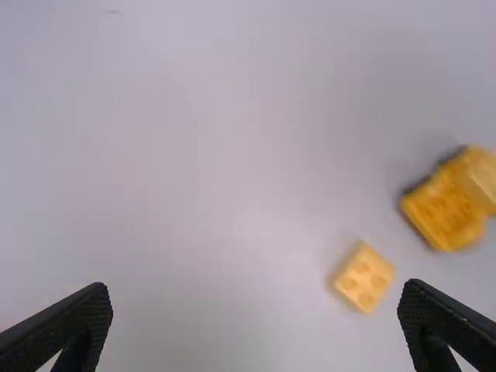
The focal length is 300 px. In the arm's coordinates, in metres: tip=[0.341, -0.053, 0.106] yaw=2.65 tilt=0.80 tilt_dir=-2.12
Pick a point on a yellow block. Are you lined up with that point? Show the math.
Yellow block: pixel (366, 278)
Spot straight below the gripper: (244, 298)
Offset right in the image ≈ 0.089 m
Offset up in the image ≈ 0.014 m
Image right, in the arm's axes = (cos(yaw), sin(yaw)) = (cos(2.65), sin(2.65)) = (-0.882, 0.472)
Image up, in the arm's axes = (-sin(yaw), cos(yaw)) = (-0.472, -0.882)
Move = offset right × image right + offset up × image up = 0.089 × (-0.882, 0.472) + 0.014 × (-0.472, -0.882) = (-0.085, 0.030) m
New position = tip + move = (0.341, -0.053) + (-0.085, 0.030) = (0.256, -0.023) m
Length of the move = √((-0.085)² + 0.030²) = 0.090 m
Lined up (within 0.02 m)? 0.090 ≥ 0.02, so no
